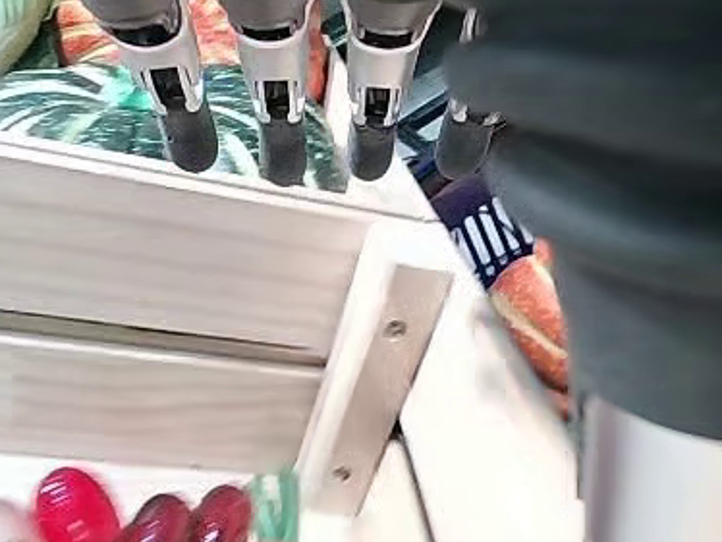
Q1. Camera-wise, the point at x=713, y=490 or the point at x=91, y=284, which is closer? Reply in plain English.
A1. Looks like the point at x=713, y=490.

Q2. what depth is the point at x=130, y=147 at
Give it in centimetres. Reply in plain English.
A2. Roughly 26.5 centimeters from the viewpoint.

Q3. Who's closer to the camera, the point at x=286, y=288 or the point at x=290, y=26? Reply in plain English.
A3. That's the point at x=290, y=26.

Q4. Does the gap between the lens and the point at x=385, y=162 exceed 14 centimeters? Reply YES or NO.
A4. YES.

Q5. Check whether the distance from the camera to the point at x=709, y=444 is below 4 centimeters. Reply YES or NO.
A5. NO.

Q6. What's the straight distance from the point at x=709, y=444 over to the point at x=290, y=26? Give it in centimetres. Reply in plain English.
A6. That's roughly 11.7 centimeters.

